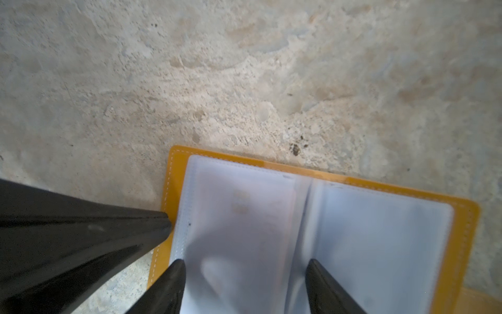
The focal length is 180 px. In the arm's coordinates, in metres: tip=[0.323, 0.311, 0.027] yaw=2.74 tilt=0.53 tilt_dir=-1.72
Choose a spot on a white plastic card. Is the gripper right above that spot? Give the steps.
White plastic card: pixel (258, 220)
Going straight down, the gripper lands at: (240, 267)
Offset right in the image ≈ 0.010 m
Offset up in the image ≈ 0.025 m
Image right, in the arm's axes = (cos(yaw), sin(yaw)) = (cos(2.74), sin(2.74)) = (-0.920, 0.391)
Image up, in the arm's axes = (-sin(yaw), cos(yaw)) = (-0.391, -0.920)
Move = offset right * image right + offset up * image up = 0.010 * (-0.920, 0.391) + 0.025 * (-0.391, -0.920) = (-0.019, -0.019) m
Target = tip + move = (0.323, 0.311) + (-0.019, -0.019) = (0.304, 0.292) m
Length of the move = sqrt((-0.019)^2 + (-0.019)^2) = 0.027 m
Lined up (within 0.02 m)? 0.027 >= 0.02, so no
